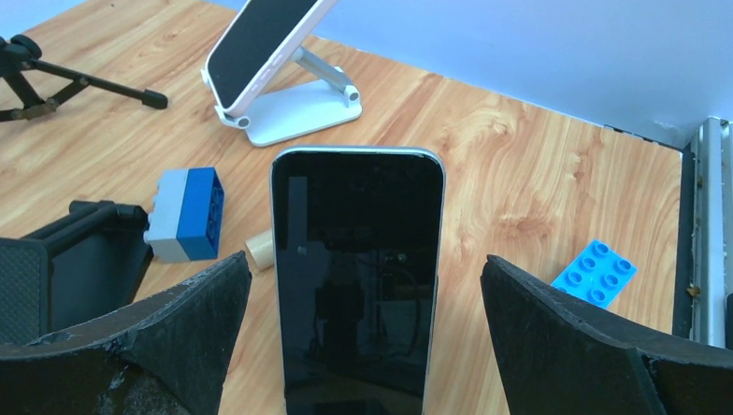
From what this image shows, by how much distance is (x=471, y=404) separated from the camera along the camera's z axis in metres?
0.24

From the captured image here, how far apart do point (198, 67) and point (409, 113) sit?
9.18 inches

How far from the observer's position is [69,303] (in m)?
0.27

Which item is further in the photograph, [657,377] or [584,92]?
[584,92]

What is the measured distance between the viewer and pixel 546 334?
0.320 feet

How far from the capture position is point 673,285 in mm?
290

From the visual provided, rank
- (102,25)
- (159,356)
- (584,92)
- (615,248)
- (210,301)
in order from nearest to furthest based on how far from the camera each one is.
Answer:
(159,356), (210,301), (615,248), (584,92), (102,25)

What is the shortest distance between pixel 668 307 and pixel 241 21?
390mm

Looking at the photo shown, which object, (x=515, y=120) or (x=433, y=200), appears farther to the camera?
(x=515, y=120)

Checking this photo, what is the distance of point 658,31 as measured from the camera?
1.254 feet

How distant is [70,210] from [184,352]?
25.8cm

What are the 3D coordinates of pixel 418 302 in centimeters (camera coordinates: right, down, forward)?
(2.4, 4.3, 18.2)

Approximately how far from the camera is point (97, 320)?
0.284 feet

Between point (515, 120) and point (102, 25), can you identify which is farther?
point (102, 25)

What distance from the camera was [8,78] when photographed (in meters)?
0.34

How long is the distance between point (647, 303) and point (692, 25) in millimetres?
269

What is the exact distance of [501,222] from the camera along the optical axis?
0.32m

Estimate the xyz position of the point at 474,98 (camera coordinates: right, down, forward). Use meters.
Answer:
(0.112, -0.112, 0.418)

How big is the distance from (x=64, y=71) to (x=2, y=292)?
0.23 m

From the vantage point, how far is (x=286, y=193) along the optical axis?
0.16 metres

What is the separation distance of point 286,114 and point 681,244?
1.185ft

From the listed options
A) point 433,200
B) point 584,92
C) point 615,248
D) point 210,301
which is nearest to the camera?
point 210,301

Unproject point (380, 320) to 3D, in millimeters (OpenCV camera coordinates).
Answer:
(7, 52, 185)
